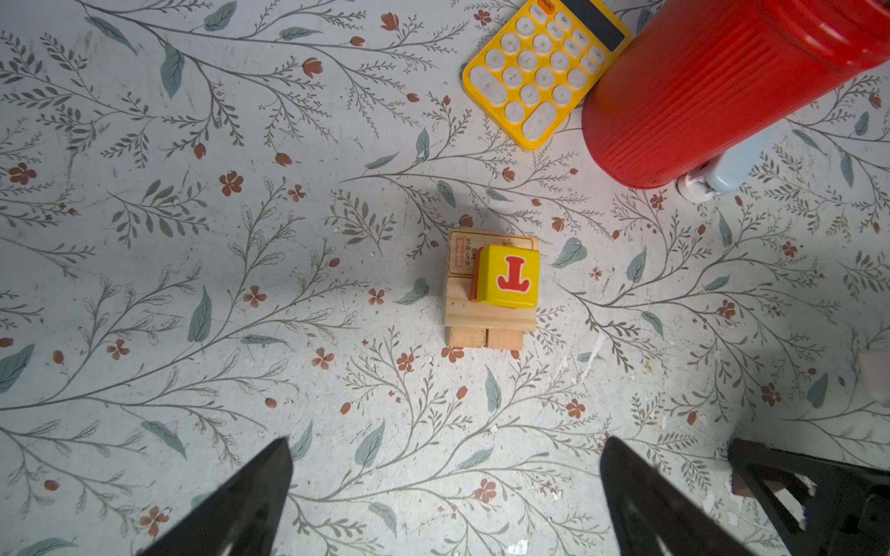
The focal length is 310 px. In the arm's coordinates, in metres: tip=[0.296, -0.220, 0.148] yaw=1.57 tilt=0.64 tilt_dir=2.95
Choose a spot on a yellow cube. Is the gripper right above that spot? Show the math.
Yellow cube: pixel (509, 274)
Spot straight below the gripper: (415, 385)
Offset right in the image ≈ 0.044 m
Offset up in the image ≈ 0.064 m
Image right, in the arm's axes = (cos(yaw), sin(yaw)) = (cos(1.57), sin(1.57)) = (0.001, 1.000)
Image up, in the arm's axes = (-sin(yaw), cos(yaw)) = (-1.000, 0.001)
Move = offset right × image right + offset up × image up = 0.044 × (0.001, 1.000) + 0.064 × (-1.000, 0.001) = (-0.064, 0.044) m
Goal = tip + move = (0.296, -0.220) + (-0.064, 0.044) = (0.232, -0.176) m
Distance to move = √((-0.064)² + 0.044²) = 0.078 m
Lined up (within 0.02 m)? 0.078 ≥ 0.02, so no
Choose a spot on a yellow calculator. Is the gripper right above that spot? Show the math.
Yellow calculator: pixel (539, 67)
Spot straight below the gripper: (415, 385)
Offset right in the image ≈ 0.100 m
Offset up in the image ≈ 0.240 m
Image right, in the arm's axes = (cos(yaw), sin(yaw)) = (cos(1.57), sin(1.57)) = (0.001, 1.000)
Image up, in the arm's axes = (-sin(yaw), cos(yaw)) = (-1.000, 0.001)
Move = offset right × image right + offset up × image up = 0.100 × (0.001, 1.000) + 0.240 × (-1.000, 0.001) = (-0.240, 0.100) m
Goal = tip + move = (0.296, -0.220) + (-0.240, 0.100) = (0.056, -0.120) m
Distance to move = √((-0.240)² + 0.100²) = 0.260 m
Lined up (within 0.02 m)? 0.260 ≥ 0.02, so no
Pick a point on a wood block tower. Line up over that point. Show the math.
Wood block tower: pixel (491, 299)
Spot straight below the gripper: (415, 385)
Offset right in the image ≈ 0.035 m
Offset up in the image ≈ 0.052 m
Image right, in the arm's axes = (cos(yaw), sin(yaw)) = (cos(1.57), sin(1.57)) = (0.001, 1.000)
Image up, in the arm's axes = (-sin(yaw), cos(yaw)) = (-1.000, 0.001)
Move = offset right × image right + offset up × image up = 0.035 × (0.001, 1.000) + 0.052 × (-1.000, 0.001) = (-0.052, 0.035) m
Goal = tip + move = (0.296, -0.220) + (-0.052, 0.035) = (0.244, -0.185) m
Distance to move = √((-0.052)² + 0.035²) = 0.063 m
Lined up already (within 0.02 m)? 0.063 ≥ 0.02, so no
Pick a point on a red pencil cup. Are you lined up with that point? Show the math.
Red pencil cup: pixel (698, 91)
Spot straight below the gripper: (415, 385)
Offset right in the image ≈ 0.159 m
Offset up in the image ≈ 0.166 m
Image right, in the arm's axes = (cos(yaw), sin(yaw)) = (cos(1.57), sin(1.57)) = (0.001, 1.000)
Image up, in the arm's axes = (-sin(yaw), cos(yaw)) = (-1.000, 0.001)
Move = offset right × image right + offset up × image up = 0.159 × (0.001, 1.000) + 0.166 × (-1.000, 0.001) = (-0.166, 0.159) m
Goal = tip + move = (0.296, -0.220) + (-0.166, 0.159) = (0.130, -0.061) m
Distance to move = √((-0.166)² + 0.159²) = 0.230 m
Lined up (within 0.02 m)? 0.230 ≥ 0.02, so no
